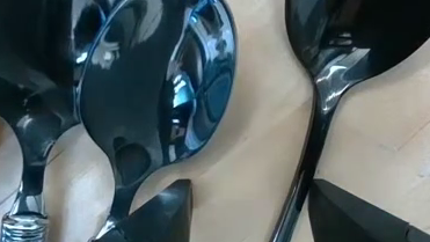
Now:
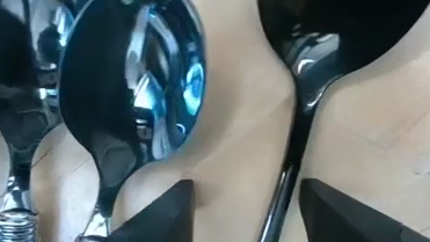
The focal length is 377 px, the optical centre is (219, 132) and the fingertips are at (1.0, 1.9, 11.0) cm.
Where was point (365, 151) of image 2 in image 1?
[374, 153]
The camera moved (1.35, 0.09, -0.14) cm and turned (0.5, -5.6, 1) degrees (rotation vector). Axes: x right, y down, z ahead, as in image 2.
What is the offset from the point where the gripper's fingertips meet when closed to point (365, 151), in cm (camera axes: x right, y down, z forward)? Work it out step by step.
Same point in image 1: (374, 153)
Lens distortion: small
With the camera's turn undone = (374, 153) rotated by (-0.5, 5.6, -1) degrees = (420, 154)
Disparity in x = 420 − 365 = 55 px
Pixels from centre = 420 − 219 = 201 px
Depth = (focal length × move right − pixels from centre × move ahead) ÷ disparity = (377 × 1.35 − 201 × (-0.14)) ÷ 55 = (508.95 − (-28.14)) ÷ 55 = 537.09 ÷ 55 = 9.8 cm
Right of the camera = (x − centre x) × depth ÷ focal length = (365 − 219) × 9.8 ÷ 377 = 3.8 cm
Down from the camera = (y − centre y) × depth ÷ focal length = (151 − 132) × 9.8 ÷ 377 = 0.5 cm
Offset = (right, down, depth) − fingertips = (3.8, 0.5, 9.8) − (1.0, 1.9, 11.0) = (2.8, -1.4, -1.2) cm
If I closed now, would that point be between the fingertips? maybe
